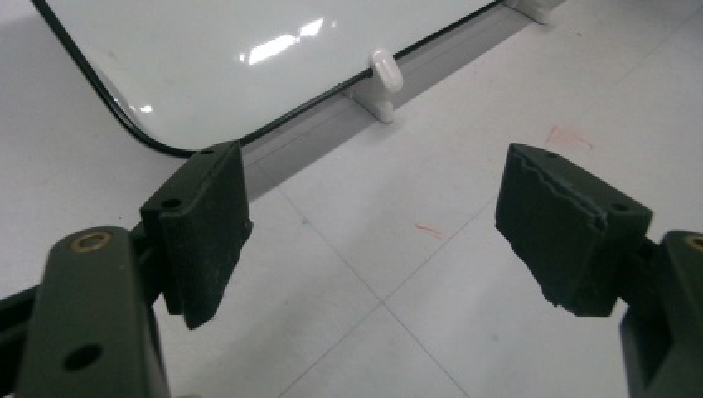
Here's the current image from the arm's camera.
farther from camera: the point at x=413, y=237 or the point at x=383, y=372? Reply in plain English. The point at x=413, y=237 is further away.
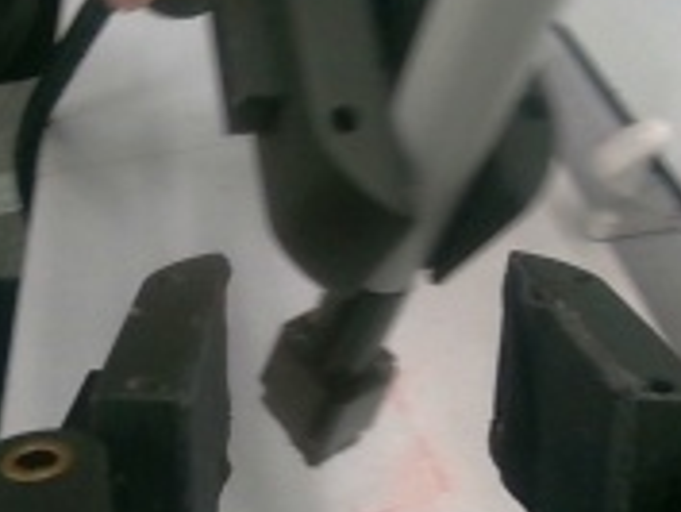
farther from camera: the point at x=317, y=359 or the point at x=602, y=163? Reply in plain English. The point at x=602, y=163 is further away.
